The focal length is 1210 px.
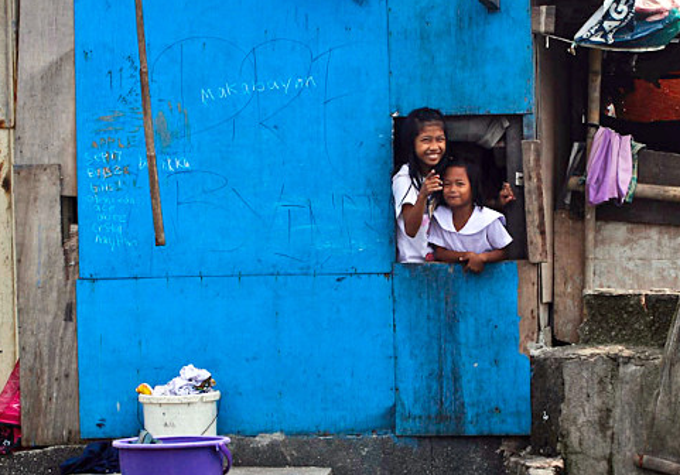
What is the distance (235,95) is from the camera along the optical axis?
24.5 ft

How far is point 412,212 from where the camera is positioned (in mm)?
7224

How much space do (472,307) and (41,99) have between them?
2937mm

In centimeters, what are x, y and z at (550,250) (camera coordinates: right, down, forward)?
(131, 8, 747)

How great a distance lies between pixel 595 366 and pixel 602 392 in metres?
0.16

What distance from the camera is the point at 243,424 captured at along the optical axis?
24.2 ft

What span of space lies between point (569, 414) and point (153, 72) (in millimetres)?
3281

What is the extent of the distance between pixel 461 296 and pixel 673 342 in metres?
1.27

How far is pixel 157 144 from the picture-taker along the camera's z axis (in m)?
7.45

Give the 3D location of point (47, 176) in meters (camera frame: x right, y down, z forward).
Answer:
(-1.79, -0.37, 7.44)

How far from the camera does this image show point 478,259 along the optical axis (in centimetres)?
726

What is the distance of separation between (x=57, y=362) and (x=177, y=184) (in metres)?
1.32

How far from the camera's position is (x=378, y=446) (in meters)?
7.32

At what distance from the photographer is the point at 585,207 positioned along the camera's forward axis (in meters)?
8.30

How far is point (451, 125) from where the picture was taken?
7.46 m

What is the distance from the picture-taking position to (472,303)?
730cm

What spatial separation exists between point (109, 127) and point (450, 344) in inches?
97.5

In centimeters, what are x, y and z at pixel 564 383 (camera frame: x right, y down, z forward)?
(135, 88, 720)
